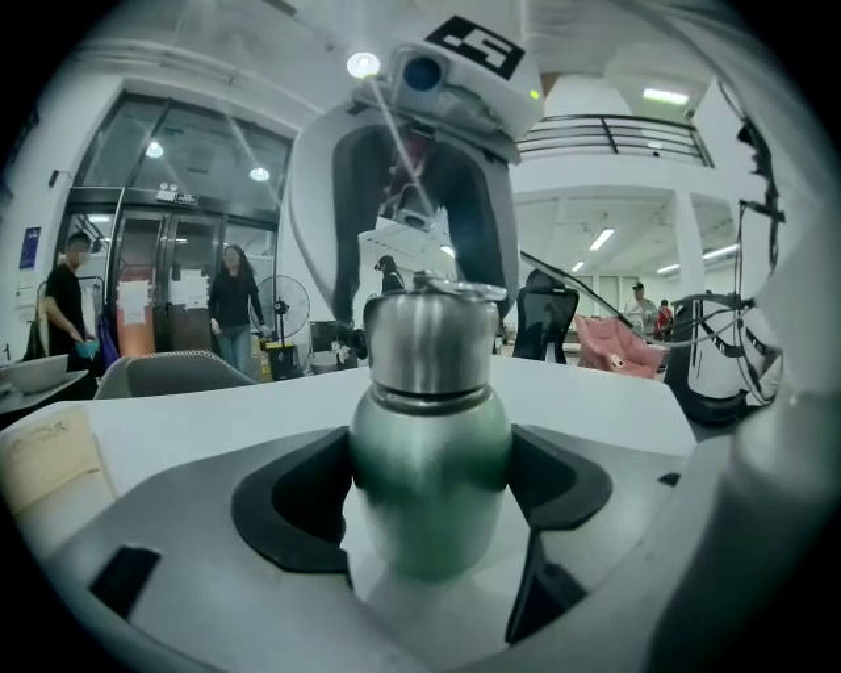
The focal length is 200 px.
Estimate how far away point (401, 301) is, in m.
0.067
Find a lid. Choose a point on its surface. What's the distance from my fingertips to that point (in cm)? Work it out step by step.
Where the fingertips would meet: at (438, 425), depth ≈ 11.0 cm
Lid: at (430, 335), depth ≈ 6.7 cm
Ahead = object depth - fingertip depth = 6.7 - 11.0 = -4.3 cm
Right of the fingertips ≈ -0.6 cm
Down from the fingertips ≈ -5.3 cm
Distance = sqrt(ahead^2 + right^2 + down^2) = sqrt((-4.3)^2 + (-0.6)^2 + (-5.3)^2) = 6.9 cm
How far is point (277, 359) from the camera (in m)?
2.317
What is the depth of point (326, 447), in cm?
7.2
